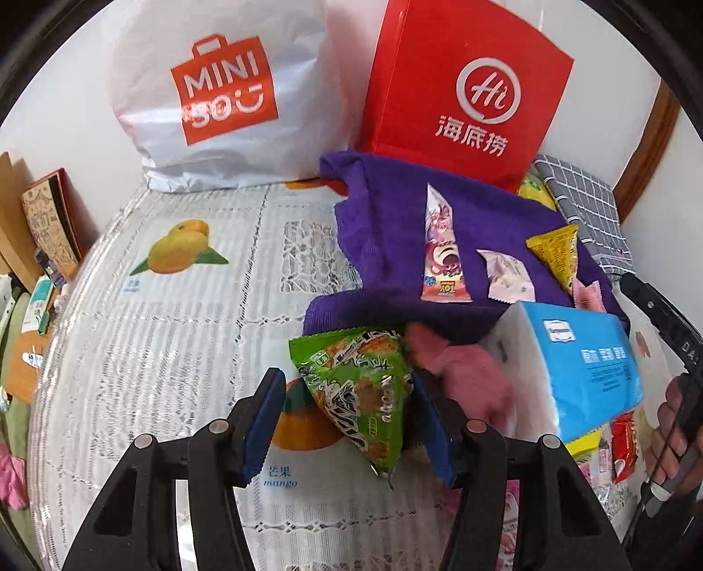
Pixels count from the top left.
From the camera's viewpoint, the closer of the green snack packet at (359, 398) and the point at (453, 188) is the green snack packet at (359, 398).
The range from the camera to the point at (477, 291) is 20.3 centimeters.
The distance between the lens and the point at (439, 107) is 22.1 centimeters.
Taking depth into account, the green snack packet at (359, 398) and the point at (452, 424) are 3.9 centimeters apart.
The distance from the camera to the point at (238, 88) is 16.2 centimeters.
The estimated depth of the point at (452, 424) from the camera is 7.5 centimeters.
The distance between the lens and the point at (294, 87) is 17.1 centimeters.
